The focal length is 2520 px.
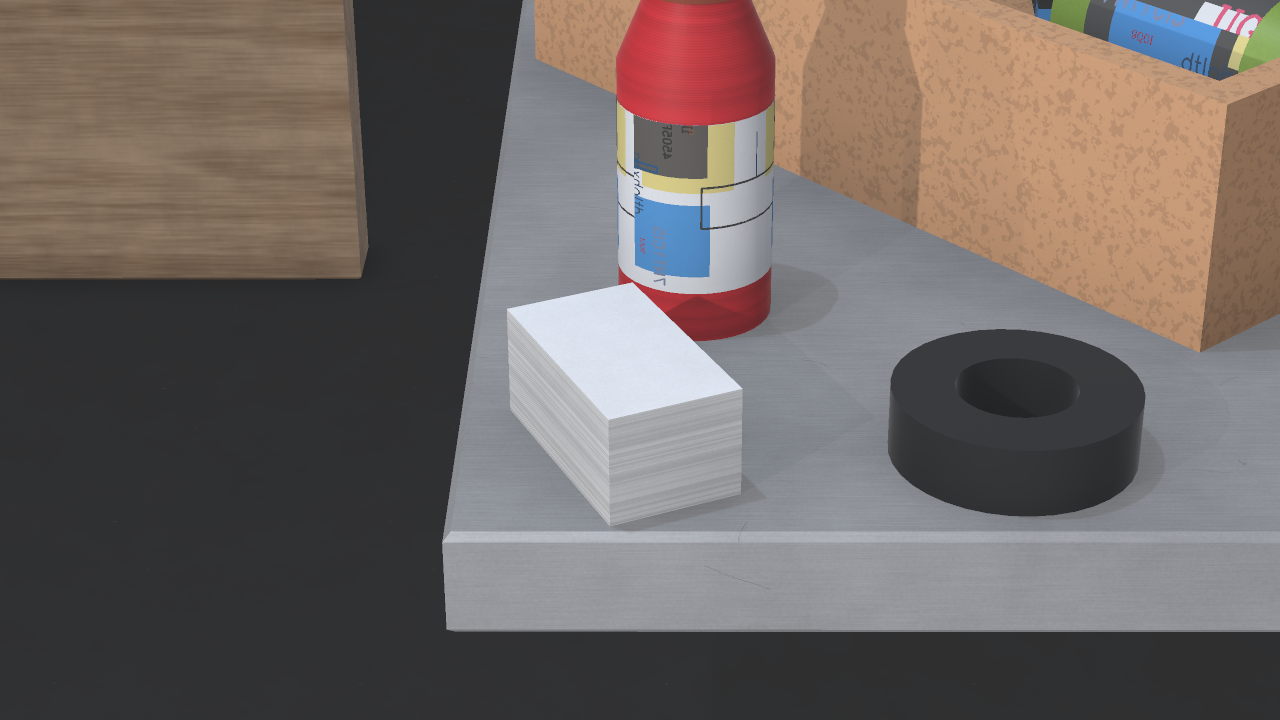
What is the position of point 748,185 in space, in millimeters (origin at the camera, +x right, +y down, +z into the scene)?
(30, -48, 700)

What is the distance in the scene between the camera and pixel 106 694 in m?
1.989

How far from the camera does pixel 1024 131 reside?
2.410 feet

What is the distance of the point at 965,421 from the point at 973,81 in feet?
0.478

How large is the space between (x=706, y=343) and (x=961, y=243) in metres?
0.101

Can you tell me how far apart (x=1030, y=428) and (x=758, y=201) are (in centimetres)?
11.5

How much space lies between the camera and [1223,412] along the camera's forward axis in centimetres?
67.9

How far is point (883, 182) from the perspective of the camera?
2.586ft

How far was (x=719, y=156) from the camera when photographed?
691mm

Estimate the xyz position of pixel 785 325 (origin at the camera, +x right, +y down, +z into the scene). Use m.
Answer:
(0.042, -0.010, 0.725)

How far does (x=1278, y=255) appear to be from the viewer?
28.27 inches

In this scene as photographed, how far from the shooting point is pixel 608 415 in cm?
61.7

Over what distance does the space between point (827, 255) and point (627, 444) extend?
16.5 centimetres

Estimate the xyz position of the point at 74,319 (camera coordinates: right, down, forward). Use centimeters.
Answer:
(-57.3, -4.1, 256.0)

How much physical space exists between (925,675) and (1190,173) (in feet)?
4.429

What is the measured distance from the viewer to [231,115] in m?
2.547

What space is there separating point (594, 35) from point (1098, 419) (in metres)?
0.304

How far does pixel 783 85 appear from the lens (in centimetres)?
81.0
